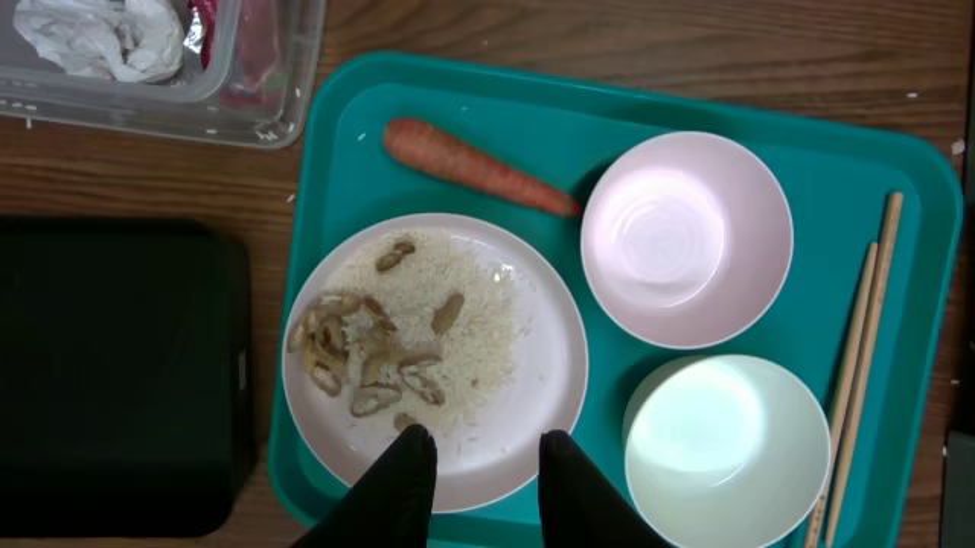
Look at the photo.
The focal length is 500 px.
Between the carrot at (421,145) and the white tissue, the end-of-arm tool is nearest to the carrot.
The forward distance from the fingertips along the tool axis to the round plate at (489,448) is 169 mm.
